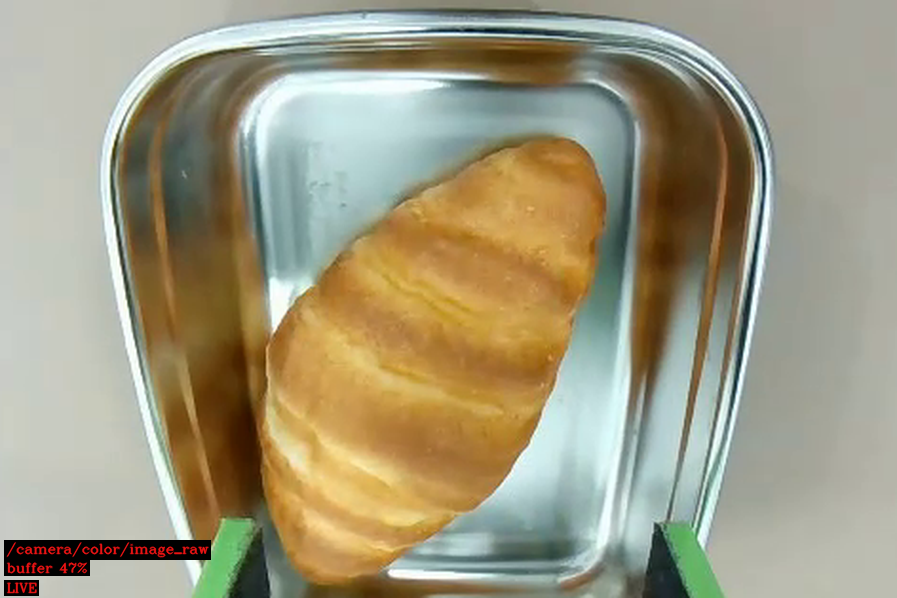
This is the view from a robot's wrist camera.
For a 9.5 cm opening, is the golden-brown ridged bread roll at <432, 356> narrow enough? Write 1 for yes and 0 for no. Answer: 1
